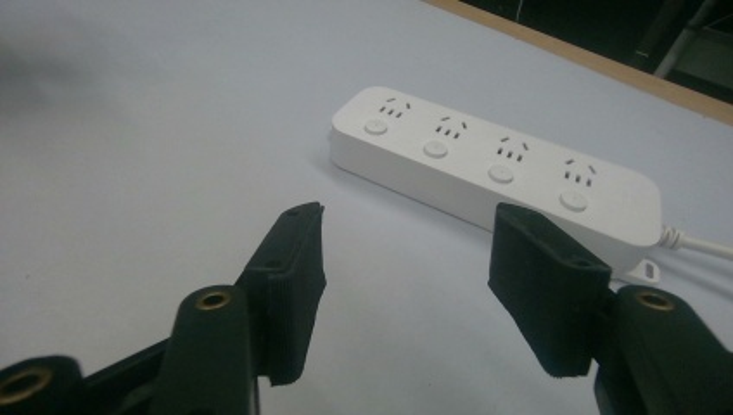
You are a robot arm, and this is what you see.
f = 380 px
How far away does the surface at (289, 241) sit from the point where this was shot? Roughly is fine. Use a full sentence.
The depth of the surface at (289, 241) is 8 cm.
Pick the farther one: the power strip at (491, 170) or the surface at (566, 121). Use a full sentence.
Of the power strip at (491, 170) and the surface at (566, 121), the camera is farther from the surface at (566, 121).
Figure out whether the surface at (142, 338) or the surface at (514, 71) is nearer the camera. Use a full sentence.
Of the surface at (142, 338) and the surface at (514, 71), the one nearer the lens is the surface at (142, 338).
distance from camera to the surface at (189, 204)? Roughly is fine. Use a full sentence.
The camera depth at the surface at (189, 204) is 23 cm.
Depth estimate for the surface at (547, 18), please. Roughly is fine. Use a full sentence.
The surface at (547, 18) is at a depth of 134 cm.
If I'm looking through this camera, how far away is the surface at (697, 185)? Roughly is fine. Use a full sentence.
In camera coordinates, the surface at (697, 185) has a depth of 28 cm.
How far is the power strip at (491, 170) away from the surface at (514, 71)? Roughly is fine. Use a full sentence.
Going straight from the power strip at (491, 170) to the surface at (514, 71) covers 21 cm.
